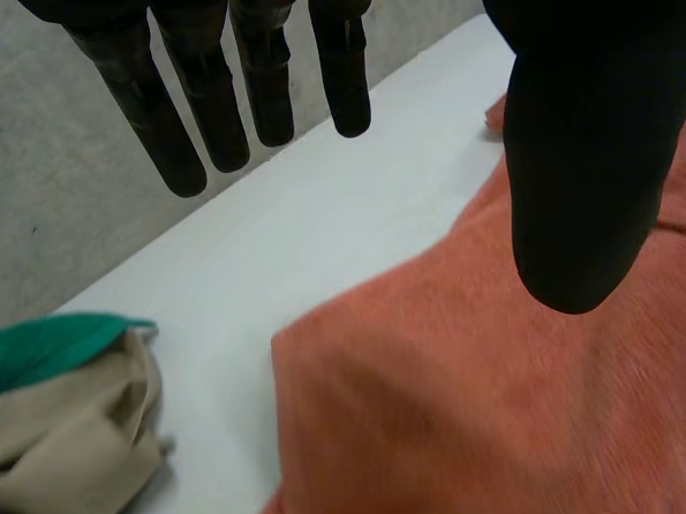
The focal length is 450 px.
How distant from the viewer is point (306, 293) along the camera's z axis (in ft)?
1.17

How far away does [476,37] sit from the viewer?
75.9 centimetres

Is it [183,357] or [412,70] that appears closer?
[183,357]

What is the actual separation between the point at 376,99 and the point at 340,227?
1.221ft

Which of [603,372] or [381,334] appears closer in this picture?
[603,372]

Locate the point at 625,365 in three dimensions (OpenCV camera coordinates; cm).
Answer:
(11.7, 4.5, 18.5)

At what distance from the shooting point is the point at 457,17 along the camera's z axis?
88.6 centimetres

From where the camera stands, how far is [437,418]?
0.21 m

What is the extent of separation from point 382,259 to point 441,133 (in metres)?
0.21

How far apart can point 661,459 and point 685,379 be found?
0.04 metres

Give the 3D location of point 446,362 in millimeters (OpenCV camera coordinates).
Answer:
(54, 55, 234)

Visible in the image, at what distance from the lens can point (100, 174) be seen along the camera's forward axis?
1.914 feet

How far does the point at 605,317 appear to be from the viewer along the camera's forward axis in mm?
208

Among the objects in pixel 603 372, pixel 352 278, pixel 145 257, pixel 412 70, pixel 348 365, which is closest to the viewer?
pixel 603 372

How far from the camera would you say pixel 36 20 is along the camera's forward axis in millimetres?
504

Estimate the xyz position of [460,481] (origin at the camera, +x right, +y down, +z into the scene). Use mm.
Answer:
(47, 91, 181)

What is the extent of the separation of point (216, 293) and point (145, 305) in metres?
0.10

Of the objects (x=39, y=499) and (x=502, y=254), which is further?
(x=502, y=254)

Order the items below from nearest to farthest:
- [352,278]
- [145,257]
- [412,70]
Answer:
[352,278] → [145,257] → [412,70]

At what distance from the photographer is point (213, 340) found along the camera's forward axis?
35.9 cm

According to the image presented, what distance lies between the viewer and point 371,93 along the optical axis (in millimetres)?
754

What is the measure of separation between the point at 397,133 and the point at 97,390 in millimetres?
415

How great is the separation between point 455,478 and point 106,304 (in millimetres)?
464
